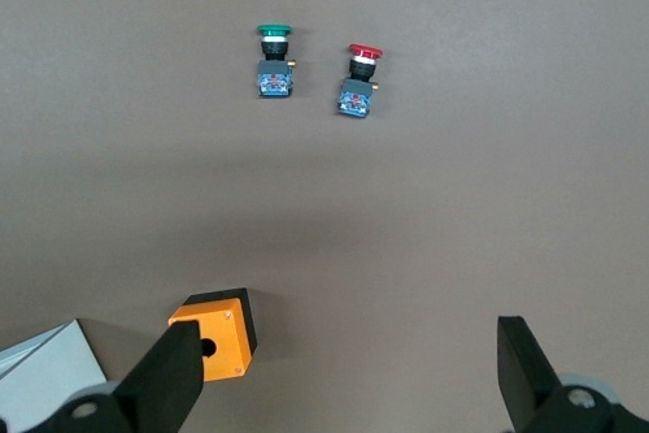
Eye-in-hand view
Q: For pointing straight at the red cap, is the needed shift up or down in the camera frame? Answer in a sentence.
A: Aiming the end effector at the red cap requires, in the camera image, a move up.
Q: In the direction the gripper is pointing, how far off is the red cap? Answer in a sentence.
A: In the gripper's forward direction, the gap from the tips to the red cap measures 15.8 inches.
